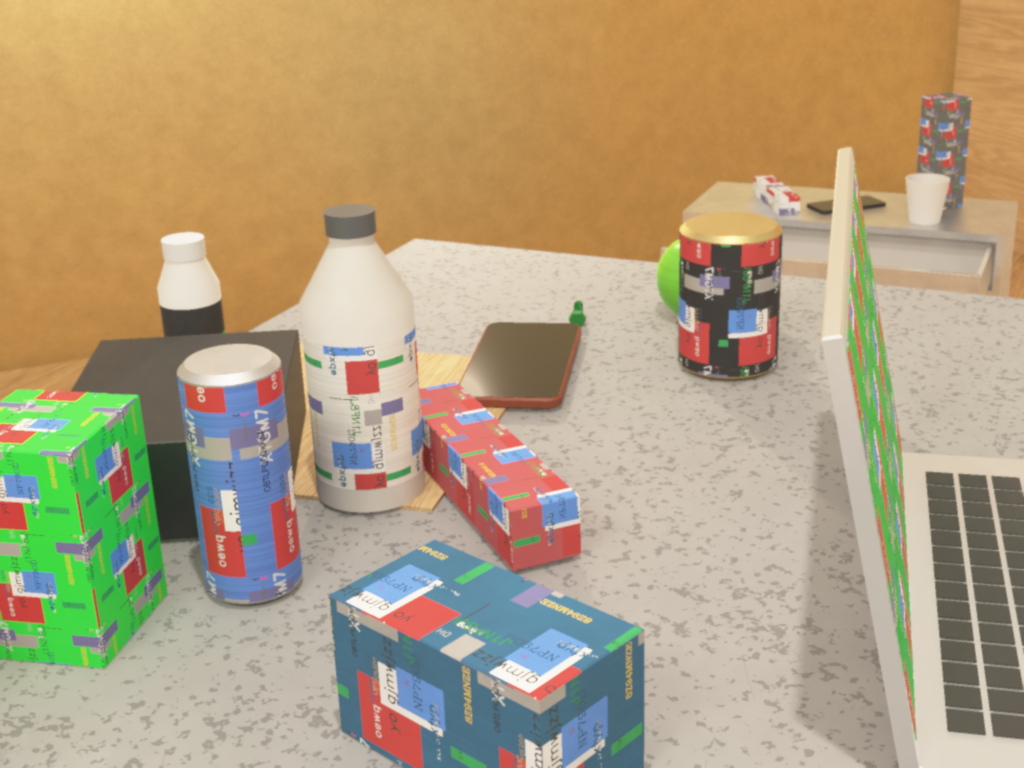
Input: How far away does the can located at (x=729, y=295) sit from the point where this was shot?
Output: 39.1 inches
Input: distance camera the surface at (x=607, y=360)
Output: 42.2 inches
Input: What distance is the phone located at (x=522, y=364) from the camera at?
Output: 40.9 inches
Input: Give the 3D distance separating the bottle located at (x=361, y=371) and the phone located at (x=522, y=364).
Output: 9.8 inches
